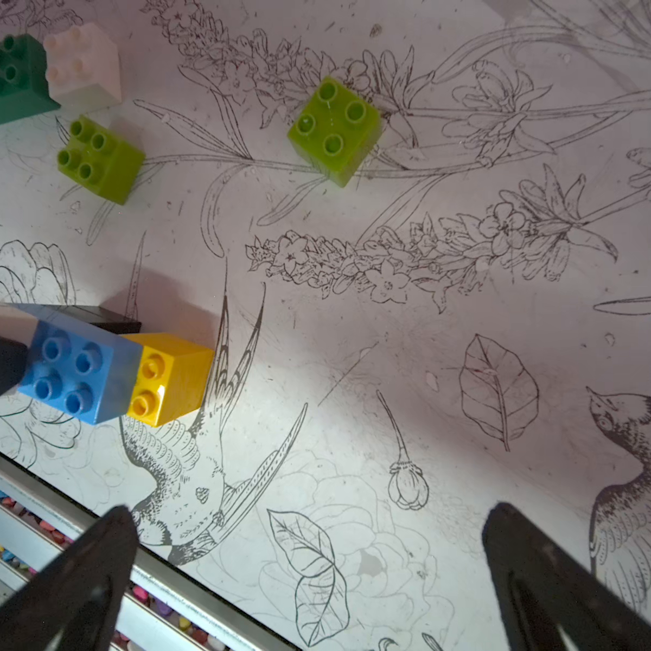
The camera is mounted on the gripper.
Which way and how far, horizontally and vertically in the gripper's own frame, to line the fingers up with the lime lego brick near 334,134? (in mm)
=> right 10; up 83
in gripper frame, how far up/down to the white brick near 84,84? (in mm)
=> up 105
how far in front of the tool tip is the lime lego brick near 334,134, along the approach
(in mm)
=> 118
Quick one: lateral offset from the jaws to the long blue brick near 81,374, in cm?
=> left 9.1
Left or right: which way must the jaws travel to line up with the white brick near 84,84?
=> left
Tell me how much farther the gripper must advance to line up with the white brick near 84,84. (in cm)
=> 17.0
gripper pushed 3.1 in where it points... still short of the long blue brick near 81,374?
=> no
